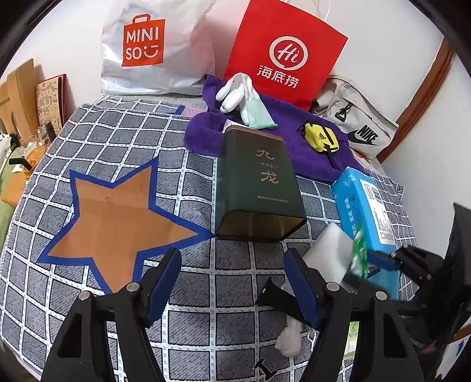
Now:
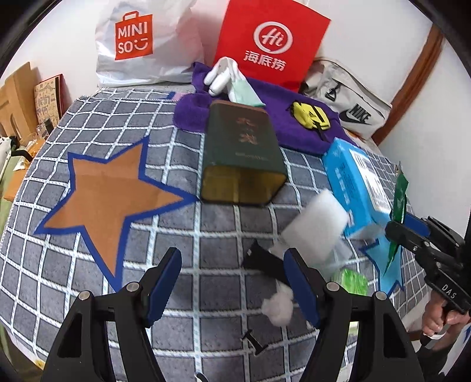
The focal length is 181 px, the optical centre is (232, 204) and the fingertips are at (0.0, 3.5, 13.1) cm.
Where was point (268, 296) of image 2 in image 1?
[279, 330]
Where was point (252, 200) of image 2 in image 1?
[266, 235]
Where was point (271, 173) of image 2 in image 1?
[291, 217]
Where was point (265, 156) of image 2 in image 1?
[285, 198]
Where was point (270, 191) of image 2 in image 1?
[284, 227]
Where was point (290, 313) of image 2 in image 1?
[300, 346]
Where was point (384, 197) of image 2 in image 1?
[390, 228]
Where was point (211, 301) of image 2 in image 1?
[226, 336]
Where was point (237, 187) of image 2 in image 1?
[252, 222]
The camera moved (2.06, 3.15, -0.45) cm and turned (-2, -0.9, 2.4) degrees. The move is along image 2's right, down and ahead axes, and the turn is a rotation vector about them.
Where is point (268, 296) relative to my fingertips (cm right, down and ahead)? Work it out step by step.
In image 1: (279, 330)
Lens distortion: too large to triangulate
Estimated depth ≈ 15.7 cm
Right of the camera ≈ 3.5 cm
Down from the camera ≈ 8.9 cm
Offset = (right, down, depth) − fingertips = (3.5, 8.9, 15.7) − (0.0, 3.5, 13.1) = (3.5, 5.4, 2.6) cm
If I closed now, would that point be between the fingertips? no
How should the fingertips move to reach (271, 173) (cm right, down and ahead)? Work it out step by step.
In image 1: (291, 217)
Lens distortion: small
With the camera's turn undone = (291, 217) rotated by (2, 0.9, -2.4) degrees = (294, 208)
Disparity in y = 208 − 173 = 35 px
Pixels from centre = 208 − 204 = 4 px
Depth = (focal length × move down − pixels from centre × move ahead) / disparity = (181 × 3.15 − 4 × (-0.45)) / 35 = (570.15 − (-1.8)) / 35 = 571.95 / 35 = 16.3 cm
Right of the camera = (x − centre x) × depth / focal length = (271 − 232) × 16.3 / 181 = 3.5 cm
Down from the camera = (y − centre y) × depth / focal length = (173 − 204) × 16.3 / 181 = -2.8 cm
Offset = (right, down, depth) − fingertips = (3.5, -2.8, 16.3) − (0.0, 3.5, 13.1) = (3.5, -6.3, 3.2) cm
If I closed now, would that point be between the fingertips? no
